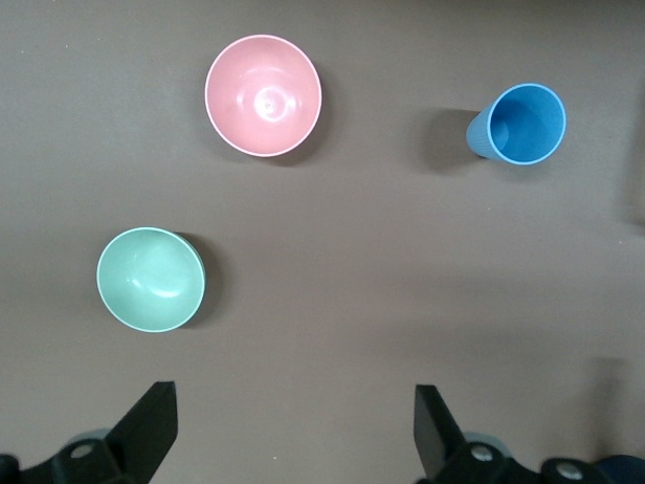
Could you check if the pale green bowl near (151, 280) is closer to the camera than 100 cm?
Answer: Yep.
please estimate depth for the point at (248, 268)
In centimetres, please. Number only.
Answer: 55.5
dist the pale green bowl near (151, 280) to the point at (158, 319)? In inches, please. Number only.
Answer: 2.2
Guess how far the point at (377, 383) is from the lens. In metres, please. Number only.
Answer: 0.575
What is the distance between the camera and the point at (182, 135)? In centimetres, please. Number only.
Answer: 53.1
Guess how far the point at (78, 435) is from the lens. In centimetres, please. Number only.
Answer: 59.6
